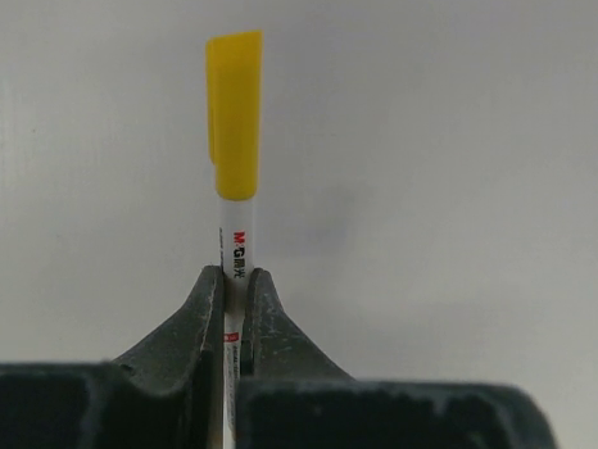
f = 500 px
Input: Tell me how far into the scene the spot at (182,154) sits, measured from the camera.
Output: Approx. 225 mm
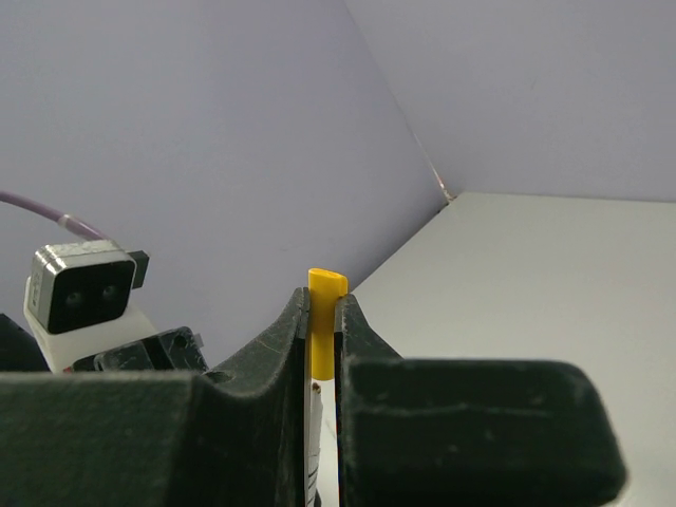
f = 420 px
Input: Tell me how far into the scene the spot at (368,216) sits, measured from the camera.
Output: Approx. 898 mm
